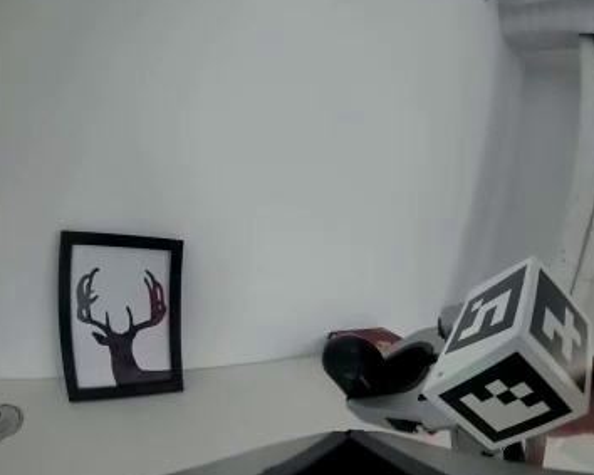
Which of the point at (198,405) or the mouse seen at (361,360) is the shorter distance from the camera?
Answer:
the mouse seen at (361,360)
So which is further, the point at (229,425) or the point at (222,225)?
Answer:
the point at (222,225)
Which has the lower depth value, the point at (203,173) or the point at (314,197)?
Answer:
the point at (203,173)
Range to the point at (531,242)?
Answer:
29 inches
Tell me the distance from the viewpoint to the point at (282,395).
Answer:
13 inches
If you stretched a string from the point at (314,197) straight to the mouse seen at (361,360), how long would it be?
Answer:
12 inches
